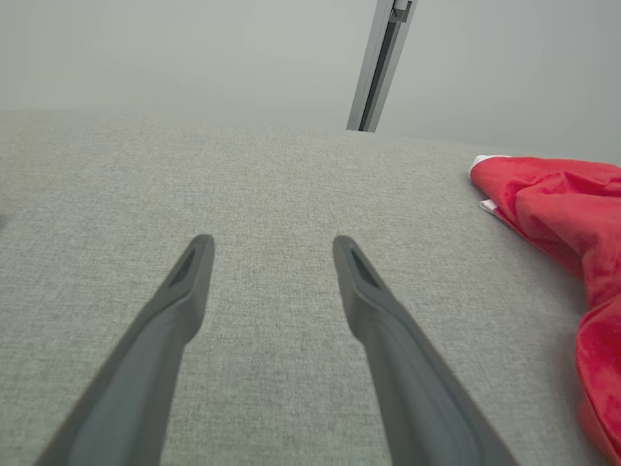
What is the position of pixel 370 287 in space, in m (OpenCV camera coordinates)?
(0.015, 0.014, 0.082)

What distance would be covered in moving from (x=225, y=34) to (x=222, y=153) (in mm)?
399

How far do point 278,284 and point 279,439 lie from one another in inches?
3.06

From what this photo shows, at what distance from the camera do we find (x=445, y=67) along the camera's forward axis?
654 mm

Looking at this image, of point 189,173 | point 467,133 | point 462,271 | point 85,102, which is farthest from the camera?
point 467,133

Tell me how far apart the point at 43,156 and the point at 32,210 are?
0.088 m

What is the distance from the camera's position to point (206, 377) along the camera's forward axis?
142 mm

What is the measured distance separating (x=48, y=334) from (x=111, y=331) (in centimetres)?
3.0

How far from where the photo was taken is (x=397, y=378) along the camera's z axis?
2.52 inches

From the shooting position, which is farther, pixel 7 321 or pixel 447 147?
pixel 447 147

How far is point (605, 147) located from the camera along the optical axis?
31.51 inches

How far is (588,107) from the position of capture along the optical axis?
73.2 centimetres

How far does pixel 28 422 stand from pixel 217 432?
77 millimetres

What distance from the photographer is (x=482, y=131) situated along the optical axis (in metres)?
0.752

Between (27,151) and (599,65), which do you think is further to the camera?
(599,65)

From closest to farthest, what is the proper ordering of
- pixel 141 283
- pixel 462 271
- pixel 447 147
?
1. pixel 141 283
2. pixel 462 271
3. pixel 447 147

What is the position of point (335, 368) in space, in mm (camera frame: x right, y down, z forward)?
(12, 65, 156)

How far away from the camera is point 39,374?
0.424ft

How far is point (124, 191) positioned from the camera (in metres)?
0.229

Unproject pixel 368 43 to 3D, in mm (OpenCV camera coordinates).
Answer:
(111, -362, 601)

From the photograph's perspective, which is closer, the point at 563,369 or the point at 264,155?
the point at 563,369

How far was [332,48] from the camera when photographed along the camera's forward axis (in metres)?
0.600

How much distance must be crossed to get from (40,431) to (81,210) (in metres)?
0.143
